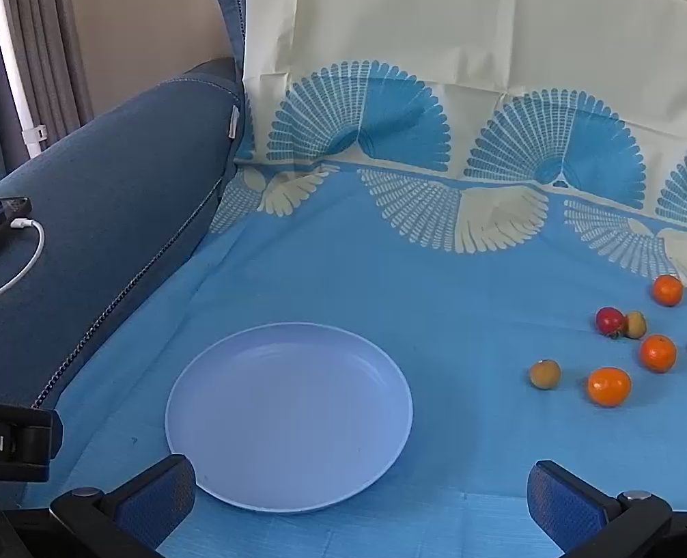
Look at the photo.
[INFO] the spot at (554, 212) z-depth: 0.65 meters
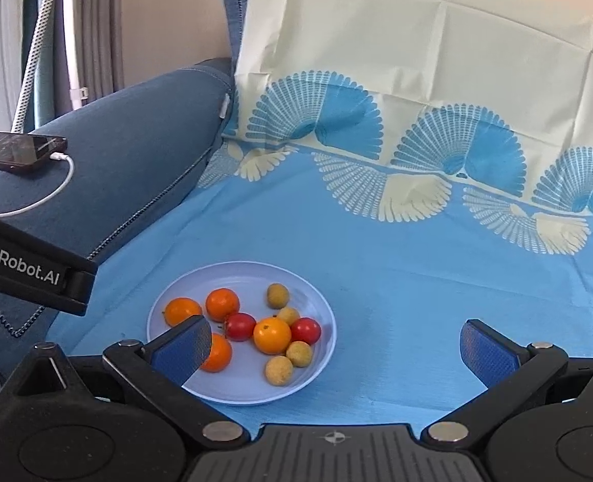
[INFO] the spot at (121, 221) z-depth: 0.48 meters
